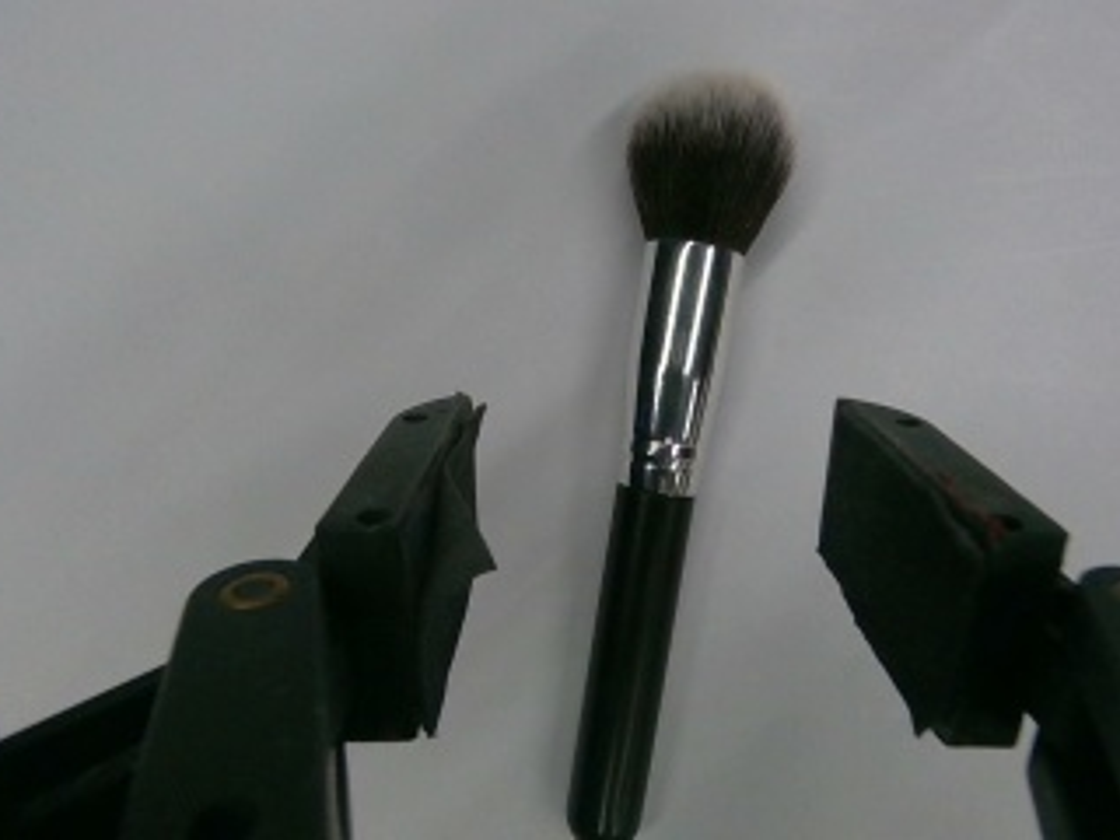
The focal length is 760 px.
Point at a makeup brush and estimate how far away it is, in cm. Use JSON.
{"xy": [708, 138], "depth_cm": 14.5}
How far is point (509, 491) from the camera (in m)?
0.174
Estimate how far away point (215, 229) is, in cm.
17.7
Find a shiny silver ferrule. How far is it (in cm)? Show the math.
Location: (694, 271)
Edges: (650, 488), (697, 244)
Span in pixels = sqrt((697 - 650)^2 + (488 - 244)^2) = 248 px
Actual span ≈ 5.0 cm
Distance = focal length * actual span / span in pixels = 760 * 5.0 / 248 = 15.3 cm
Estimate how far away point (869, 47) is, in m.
0.166
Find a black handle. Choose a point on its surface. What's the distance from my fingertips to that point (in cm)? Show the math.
Where the fingertips would meet: at (642, 471), depth ≈ 11.4 cm
Black handle: at (652, 516), depth ≈ 15.5 cm
Ahead = object depth - fingertip depth = 15.5 - 11.4 = 4.1 cm
Right of the fingertips ≈ 0.6 cm
Down from the fingertips ≈ 1.2 cm
Distance = sqrt(ahead^2 + right^2 + down^2) = sqrt(4.1^2 + 0.6^2 + 1.2^2) = 4.3 cm
